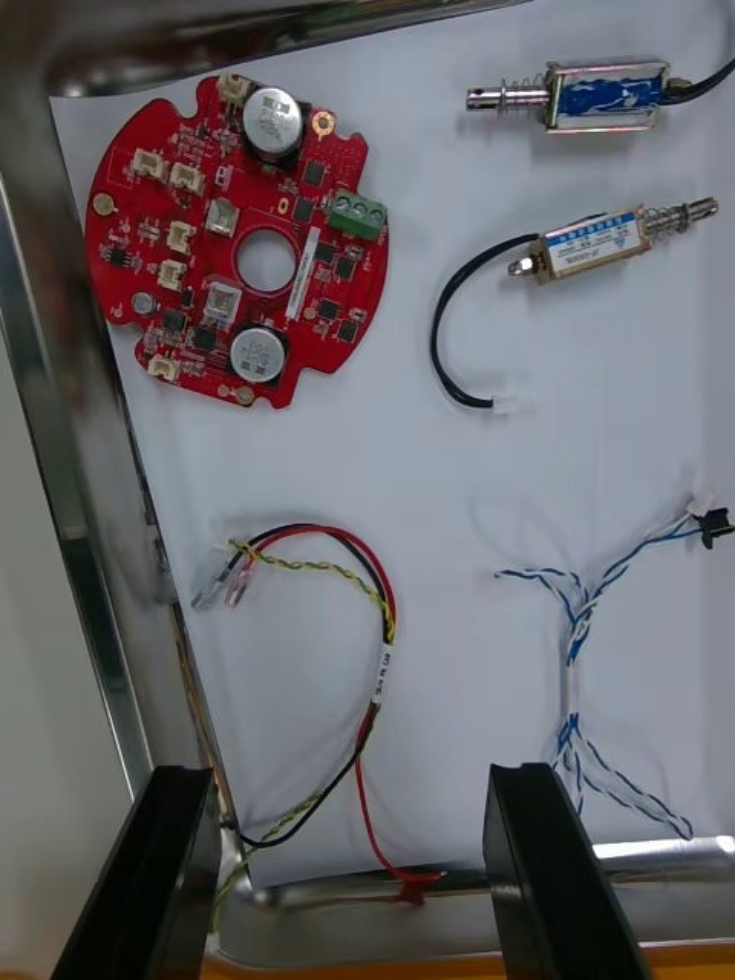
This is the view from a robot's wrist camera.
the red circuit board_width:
0.092 meters
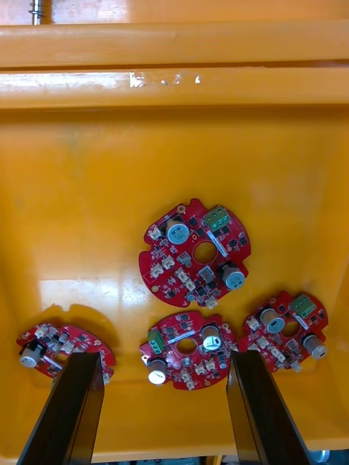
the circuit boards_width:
0.090 meters
